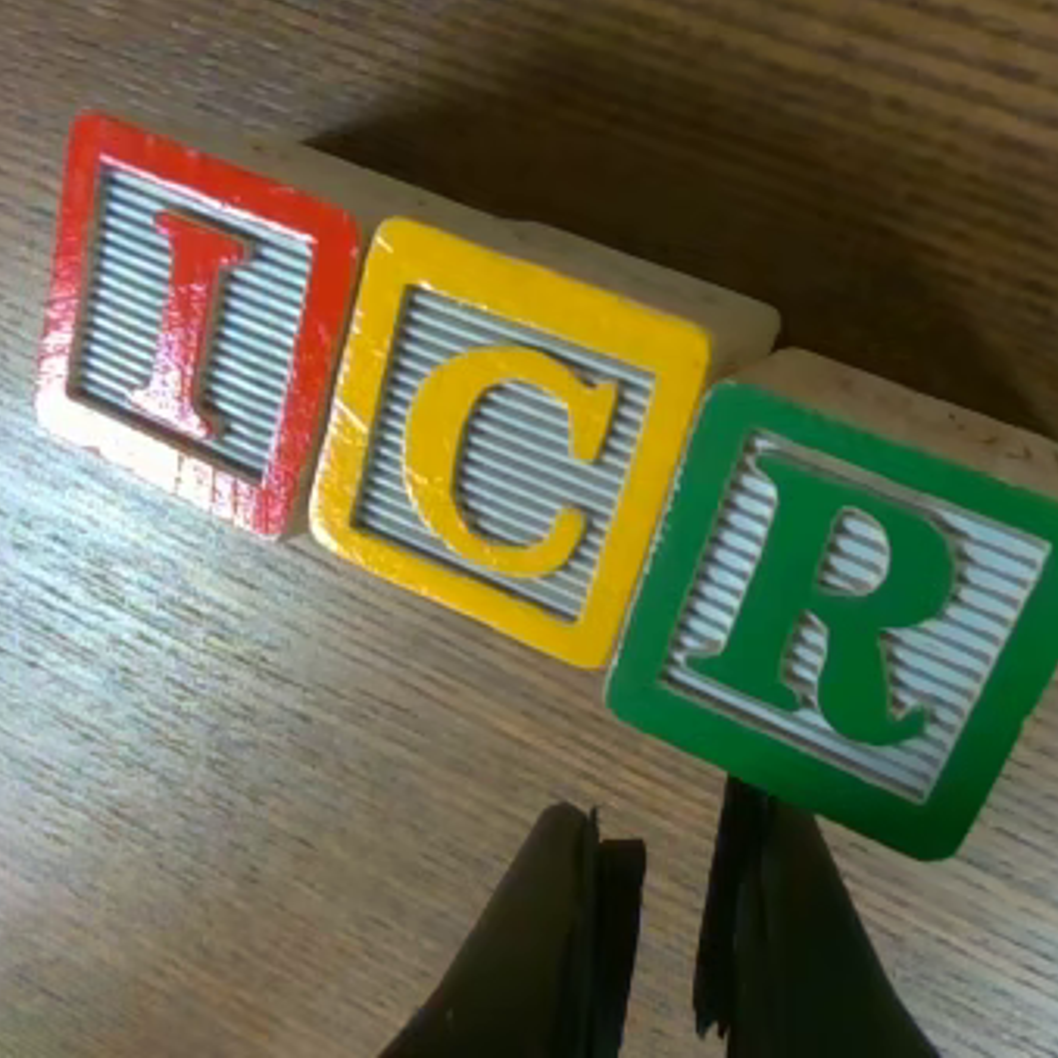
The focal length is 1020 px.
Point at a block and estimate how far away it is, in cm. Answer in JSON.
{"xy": [884, 538], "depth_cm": 7.3}
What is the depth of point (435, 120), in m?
0.107
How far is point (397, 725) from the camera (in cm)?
12.7
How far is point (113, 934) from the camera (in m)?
0.154
